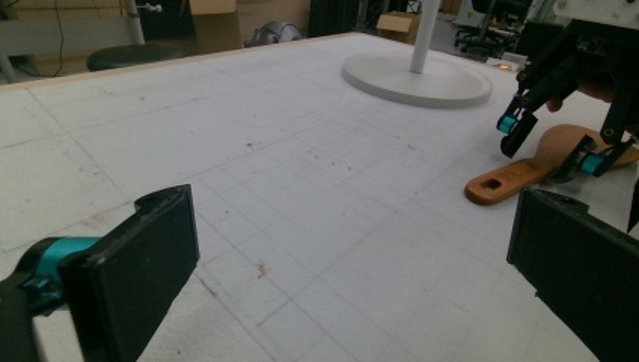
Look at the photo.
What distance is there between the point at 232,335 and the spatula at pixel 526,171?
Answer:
0.257 m.
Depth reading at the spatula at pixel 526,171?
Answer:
0.270 m.
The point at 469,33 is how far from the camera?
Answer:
3.298 m.
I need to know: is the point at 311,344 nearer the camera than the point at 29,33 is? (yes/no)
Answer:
Yes.
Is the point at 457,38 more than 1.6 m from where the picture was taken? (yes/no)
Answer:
Yes.
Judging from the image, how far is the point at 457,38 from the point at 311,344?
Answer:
3.678 m.
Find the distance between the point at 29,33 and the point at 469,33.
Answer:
3.473 m.
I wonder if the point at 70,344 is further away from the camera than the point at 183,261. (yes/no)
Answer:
Yes.
